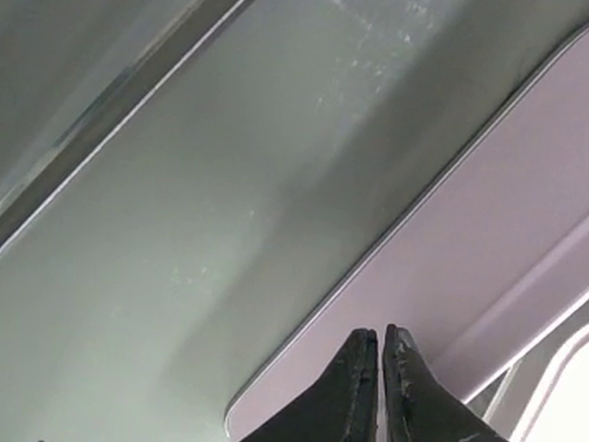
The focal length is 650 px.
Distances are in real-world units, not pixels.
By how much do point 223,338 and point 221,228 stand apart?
0.128 feet

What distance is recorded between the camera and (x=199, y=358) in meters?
0.192

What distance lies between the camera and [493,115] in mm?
158

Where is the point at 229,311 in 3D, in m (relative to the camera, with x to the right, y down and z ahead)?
(-0.018, 0.025, 0.183)

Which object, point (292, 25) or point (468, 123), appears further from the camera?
point (468, 123)

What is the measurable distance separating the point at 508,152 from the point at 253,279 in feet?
0.245

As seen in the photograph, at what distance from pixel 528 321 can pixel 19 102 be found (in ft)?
0.362

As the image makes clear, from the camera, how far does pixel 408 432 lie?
8.5 cm

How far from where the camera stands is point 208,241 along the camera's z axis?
6.59 inches

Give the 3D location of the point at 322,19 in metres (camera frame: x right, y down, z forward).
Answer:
(0.006, -0.042, 0.137)

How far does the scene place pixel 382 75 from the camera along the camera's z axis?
0.481 feet

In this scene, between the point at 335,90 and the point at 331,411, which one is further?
the point at 335,90

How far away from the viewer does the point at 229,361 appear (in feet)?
0.639

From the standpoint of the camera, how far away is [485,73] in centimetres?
15.0

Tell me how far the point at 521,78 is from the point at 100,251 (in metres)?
0.110

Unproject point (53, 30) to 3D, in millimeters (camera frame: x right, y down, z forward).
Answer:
(-45, -36, 131)

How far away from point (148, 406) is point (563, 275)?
13.5cm

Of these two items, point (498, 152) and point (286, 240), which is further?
point (286, 240)

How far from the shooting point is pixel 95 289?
0.561 ft

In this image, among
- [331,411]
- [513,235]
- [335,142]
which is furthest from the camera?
[335,142]

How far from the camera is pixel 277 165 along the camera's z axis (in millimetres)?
157

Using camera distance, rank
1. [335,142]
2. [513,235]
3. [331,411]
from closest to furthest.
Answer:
[331,411], [513,235], [335,142]

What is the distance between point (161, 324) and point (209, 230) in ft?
0.114
